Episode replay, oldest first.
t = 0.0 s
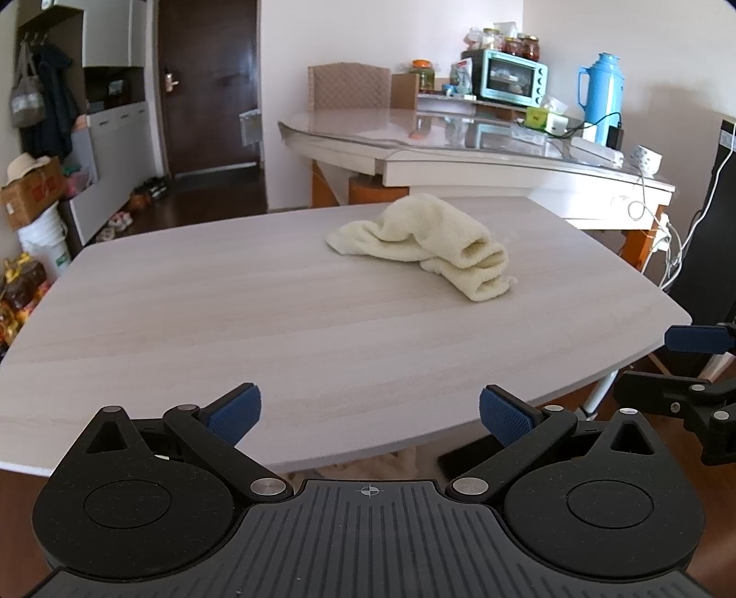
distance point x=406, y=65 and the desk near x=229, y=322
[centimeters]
194
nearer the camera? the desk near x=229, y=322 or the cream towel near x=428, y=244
desk
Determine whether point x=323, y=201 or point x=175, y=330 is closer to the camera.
point x=175, y=330
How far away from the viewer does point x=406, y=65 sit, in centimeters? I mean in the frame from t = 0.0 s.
160
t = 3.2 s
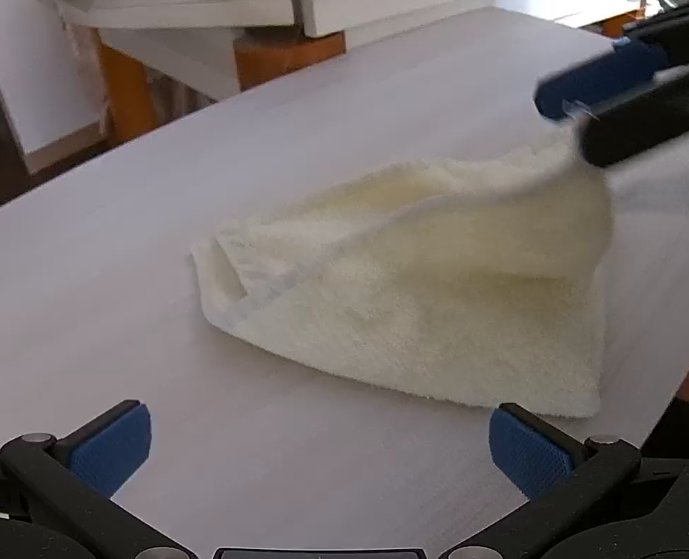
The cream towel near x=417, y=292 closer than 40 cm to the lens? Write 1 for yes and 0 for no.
1
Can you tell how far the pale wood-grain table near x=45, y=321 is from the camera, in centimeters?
24
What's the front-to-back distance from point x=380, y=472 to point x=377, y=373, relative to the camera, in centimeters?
3
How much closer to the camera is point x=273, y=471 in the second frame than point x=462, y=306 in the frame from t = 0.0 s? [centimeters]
12
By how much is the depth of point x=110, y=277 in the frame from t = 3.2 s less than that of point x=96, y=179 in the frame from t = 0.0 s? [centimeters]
140
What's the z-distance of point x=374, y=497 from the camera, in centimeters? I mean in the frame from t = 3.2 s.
17
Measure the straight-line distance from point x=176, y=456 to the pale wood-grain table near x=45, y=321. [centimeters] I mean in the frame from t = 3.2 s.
12
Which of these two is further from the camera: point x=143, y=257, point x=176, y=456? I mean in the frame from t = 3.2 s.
point x=143, y=257
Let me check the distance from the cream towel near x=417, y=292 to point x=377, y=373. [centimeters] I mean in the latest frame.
5
